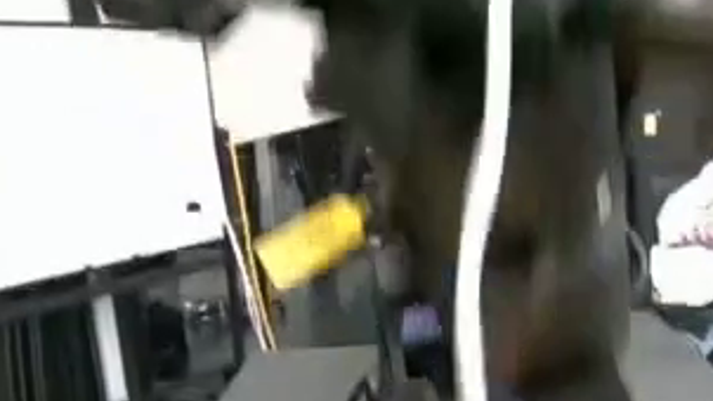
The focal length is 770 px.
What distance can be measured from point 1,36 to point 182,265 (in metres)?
1.108

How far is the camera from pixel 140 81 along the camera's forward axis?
3.058 meters

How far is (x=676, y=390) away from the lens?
1.006 metres

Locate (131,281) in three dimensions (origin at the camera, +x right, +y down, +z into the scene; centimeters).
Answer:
(-90.6, 33.4, 307.9)

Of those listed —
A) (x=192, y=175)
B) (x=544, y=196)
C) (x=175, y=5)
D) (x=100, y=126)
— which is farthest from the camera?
(x=192, y=175)

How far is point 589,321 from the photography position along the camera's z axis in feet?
0.599

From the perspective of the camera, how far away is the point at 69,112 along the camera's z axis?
9.335ft

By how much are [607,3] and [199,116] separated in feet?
10.527

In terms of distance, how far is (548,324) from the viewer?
0.176 meters

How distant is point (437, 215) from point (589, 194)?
1.23 inches

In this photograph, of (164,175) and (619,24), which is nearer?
(619,24)

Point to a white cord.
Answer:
(489, 208)

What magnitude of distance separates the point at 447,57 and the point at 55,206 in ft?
9.464

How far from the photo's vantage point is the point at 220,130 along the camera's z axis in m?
3.350

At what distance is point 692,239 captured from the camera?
2989mm

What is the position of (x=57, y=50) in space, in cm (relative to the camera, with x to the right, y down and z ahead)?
(-106.3, -52.6, 281.2)

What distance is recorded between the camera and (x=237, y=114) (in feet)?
11.211

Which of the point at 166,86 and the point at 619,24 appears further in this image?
the point at 166,86
